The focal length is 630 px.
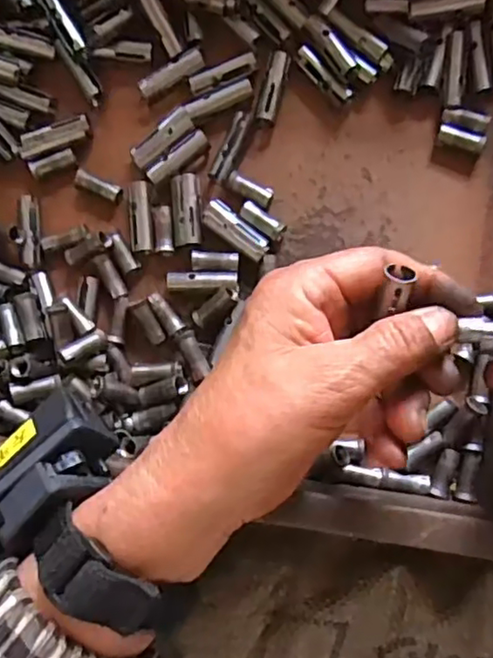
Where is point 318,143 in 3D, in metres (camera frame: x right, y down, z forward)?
(0.039, -0.099, 0.343)

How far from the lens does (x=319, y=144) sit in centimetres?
34.3

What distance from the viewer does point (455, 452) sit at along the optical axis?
31.4 cm

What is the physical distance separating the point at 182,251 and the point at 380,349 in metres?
0.150

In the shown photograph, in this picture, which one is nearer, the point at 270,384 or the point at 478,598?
the point at 270,384

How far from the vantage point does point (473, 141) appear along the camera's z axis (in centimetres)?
33.0

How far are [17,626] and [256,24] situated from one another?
30.6 centimetres

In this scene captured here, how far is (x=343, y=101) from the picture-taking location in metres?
0.337

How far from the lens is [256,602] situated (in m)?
0.319

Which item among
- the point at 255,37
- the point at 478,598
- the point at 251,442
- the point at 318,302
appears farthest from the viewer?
the point at 255,37

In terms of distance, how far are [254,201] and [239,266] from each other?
0.115 ft

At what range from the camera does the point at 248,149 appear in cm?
34.5

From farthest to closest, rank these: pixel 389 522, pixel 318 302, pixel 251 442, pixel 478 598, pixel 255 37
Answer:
pixel 255 37 → pixel 478 598 → pixel 389 522 → pixel 318 302 → pixel 251 442

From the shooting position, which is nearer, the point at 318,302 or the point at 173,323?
the point at 318,302

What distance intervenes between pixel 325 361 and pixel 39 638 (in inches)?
5.42

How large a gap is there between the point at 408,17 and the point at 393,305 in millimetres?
183

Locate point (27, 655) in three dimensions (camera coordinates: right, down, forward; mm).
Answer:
(-76, 113, 212)

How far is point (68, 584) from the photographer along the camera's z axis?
0.697 feet

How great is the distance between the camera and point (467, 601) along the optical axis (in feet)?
1.012

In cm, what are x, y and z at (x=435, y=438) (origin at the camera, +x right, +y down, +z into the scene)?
(9.6, 5.5, 31.4)

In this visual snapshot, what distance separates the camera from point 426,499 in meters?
0.311

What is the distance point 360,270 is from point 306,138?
5.25 inches

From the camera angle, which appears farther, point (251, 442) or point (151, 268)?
point (151, 268)
